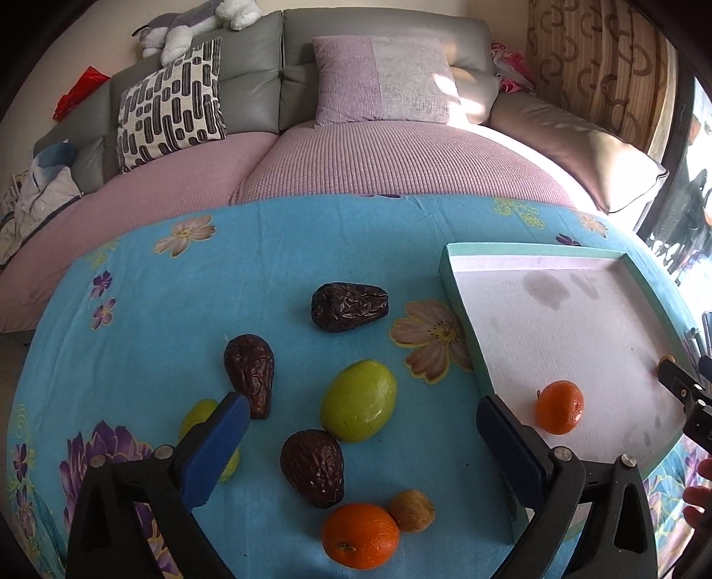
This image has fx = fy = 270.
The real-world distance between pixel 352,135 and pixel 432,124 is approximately 22.7 cm.
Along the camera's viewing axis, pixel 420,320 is 20.7 cm out.
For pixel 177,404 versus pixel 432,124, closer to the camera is pixel 177,404.
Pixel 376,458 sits 14.4 cm from the camera.
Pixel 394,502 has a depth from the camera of 11.6 cm.
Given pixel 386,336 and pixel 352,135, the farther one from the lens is pixel 352,135.
